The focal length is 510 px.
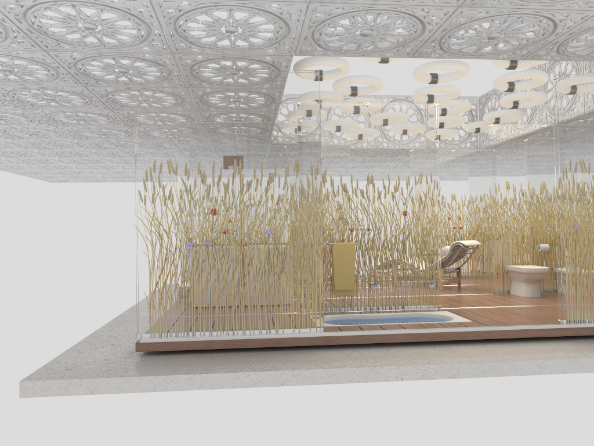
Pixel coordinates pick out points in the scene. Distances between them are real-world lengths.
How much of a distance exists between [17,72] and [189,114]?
7.25 ft

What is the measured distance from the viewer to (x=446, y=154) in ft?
34.2

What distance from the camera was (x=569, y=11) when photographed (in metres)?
4.24

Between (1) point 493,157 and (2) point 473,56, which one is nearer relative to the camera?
(2) point 473,56

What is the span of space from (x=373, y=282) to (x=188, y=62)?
325cm

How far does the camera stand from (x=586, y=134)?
5385mm

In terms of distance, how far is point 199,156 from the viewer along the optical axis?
4.99 metres

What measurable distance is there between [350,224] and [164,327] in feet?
8.57

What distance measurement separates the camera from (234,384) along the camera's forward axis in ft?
14.2

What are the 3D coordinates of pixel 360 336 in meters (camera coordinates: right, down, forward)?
(0.63, 1.13, 5.14)

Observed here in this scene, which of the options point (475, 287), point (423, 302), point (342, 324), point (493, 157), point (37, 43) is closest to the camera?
point (37, 43)

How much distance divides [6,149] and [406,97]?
8732mm

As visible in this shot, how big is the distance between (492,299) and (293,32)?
474cm

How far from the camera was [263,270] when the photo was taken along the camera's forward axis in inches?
198

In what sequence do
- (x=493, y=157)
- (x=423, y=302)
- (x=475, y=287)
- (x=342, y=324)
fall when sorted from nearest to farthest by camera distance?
(x=342, y=324), (x=423, y=302), (x=493, y=157), (x=475, y=287)

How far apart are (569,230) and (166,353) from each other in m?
4.30

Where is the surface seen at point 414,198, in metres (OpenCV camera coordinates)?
(1.48, -0.30, 6.48)

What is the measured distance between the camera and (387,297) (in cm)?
643

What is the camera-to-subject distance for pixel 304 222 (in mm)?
5077

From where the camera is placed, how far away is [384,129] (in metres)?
6.45

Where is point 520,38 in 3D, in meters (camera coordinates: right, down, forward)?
(2.10, -1.73, 4.82)

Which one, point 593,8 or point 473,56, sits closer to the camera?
point 593,8

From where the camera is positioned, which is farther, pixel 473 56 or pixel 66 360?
pixel 473 56
